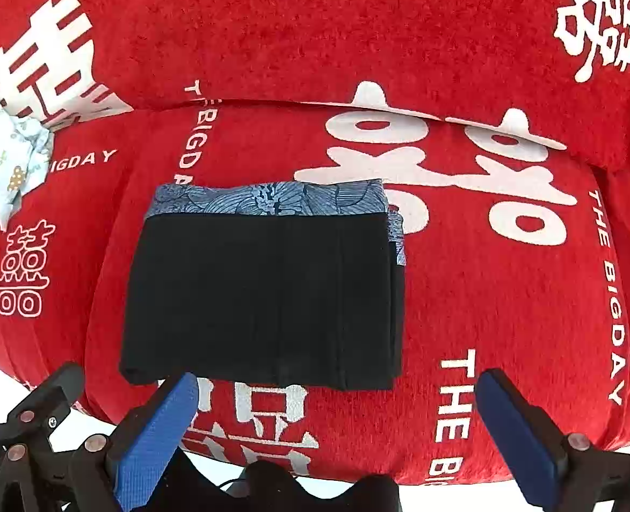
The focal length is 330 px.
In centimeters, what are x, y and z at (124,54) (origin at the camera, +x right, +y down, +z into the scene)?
(-28.7, -30.3, 37.2)

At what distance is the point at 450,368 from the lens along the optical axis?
1.058 feet

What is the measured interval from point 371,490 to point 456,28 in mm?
531

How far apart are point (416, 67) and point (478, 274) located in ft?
0.846

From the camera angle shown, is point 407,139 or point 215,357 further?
point 407,139

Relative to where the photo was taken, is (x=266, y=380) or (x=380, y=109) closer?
(x=266, y=380)

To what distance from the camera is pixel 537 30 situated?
0.261 metres

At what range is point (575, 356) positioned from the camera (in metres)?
0.309

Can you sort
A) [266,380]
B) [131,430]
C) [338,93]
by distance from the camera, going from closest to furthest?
[131,430] < [266,380] < [338,93]

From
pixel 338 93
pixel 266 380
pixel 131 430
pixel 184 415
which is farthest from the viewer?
pixel 338 93

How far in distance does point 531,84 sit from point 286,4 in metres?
0.315

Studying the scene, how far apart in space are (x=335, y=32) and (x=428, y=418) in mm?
451

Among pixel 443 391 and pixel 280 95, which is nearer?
pixel 443 391

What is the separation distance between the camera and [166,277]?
31.1cm

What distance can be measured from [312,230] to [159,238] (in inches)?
6.28

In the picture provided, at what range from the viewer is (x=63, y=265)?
0.431 meters

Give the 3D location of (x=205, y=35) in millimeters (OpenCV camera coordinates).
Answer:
(-144, -284, 345)

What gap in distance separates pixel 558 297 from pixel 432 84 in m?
0.307

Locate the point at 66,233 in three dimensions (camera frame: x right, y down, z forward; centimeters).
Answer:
(-41.6, -4.5, 44.6)

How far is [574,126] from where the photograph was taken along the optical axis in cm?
34.3

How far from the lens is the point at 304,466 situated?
34.0 centimetres

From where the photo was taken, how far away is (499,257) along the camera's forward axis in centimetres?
35.3

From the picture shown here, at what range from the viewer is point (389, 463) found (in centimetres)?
31.9
